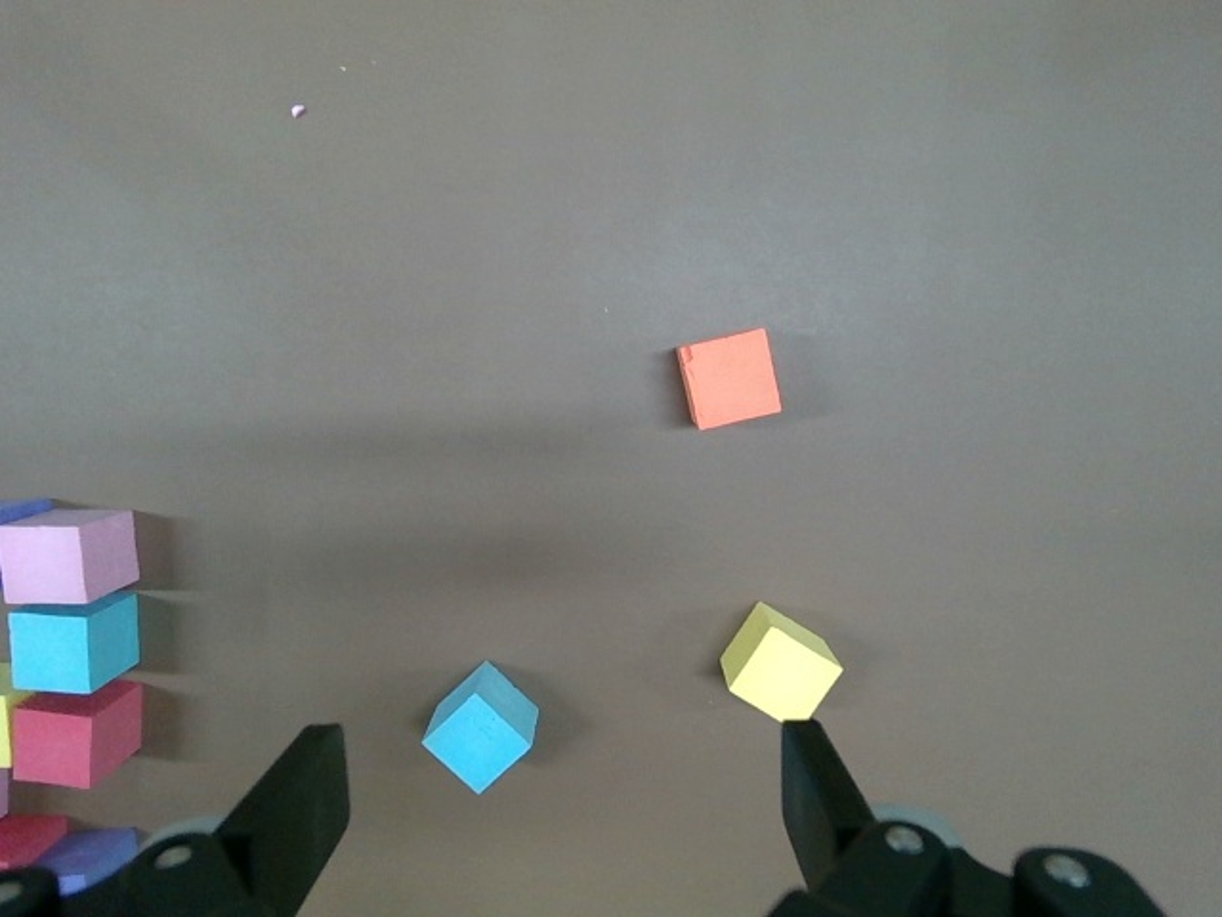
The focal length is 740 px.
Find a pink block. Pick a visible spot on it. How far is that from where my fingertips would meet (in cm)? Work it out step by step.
Where the fingertips would meet: pixel (566, 730), depth ≈ 16.4 cm
Pink block: pixel (73, 740), depth ≈ 55.8 cm
Forward = object depth − fingertip depth = 55.8 − 16.4 = 39.4 cm
Right of the fingertips ≈ -40.2 cm
Down from the fingertips ≈ 15.3 cm
Distance = √(forward² + right² + down²) = √(39.4² + (-40.2)² + 15.3²) = 58.3 cm
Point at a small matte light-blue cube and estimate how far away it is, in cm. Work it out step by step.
Location: (482, 726)
Edges: (446, 764), (519, 691)
Size in the image = √((519 − 446)² + (764 − 691)²) = 103 px
Actual size ≈ 7.6 cm
Depth = focal length × actual size ÷ size in the image = 740 × 7.6 ÷ 103 = 54.6 cm
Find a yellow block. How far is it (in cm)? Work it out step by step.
Location: (783, 669)
Edges: (735, 638), (824, 697)
Size in the image = √((824 − 735)² + (697 − 638)²) = 107 px
Actual size ≈ 7.8 cm
Depth = focal length × actual size ÷ size in the image = 740 × 7.8 ÷ 107 = 53.9 cm
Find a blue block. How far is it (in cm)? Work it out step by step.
Location: (65, 648)
Edges: (72, 605), (78, 691)
Size in the image = √((78 − 72)² + (691 − 605)²) = 86 px
Actual size ≈ 6.5 cm
Depth = focal length × actual size ÷ size in the image = 740 × 6.5 ÷ 86 = 55.9 cm
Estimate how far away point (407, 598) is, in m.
0.60
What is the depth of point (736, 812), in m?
0.62
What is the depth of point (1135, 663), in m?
0.60
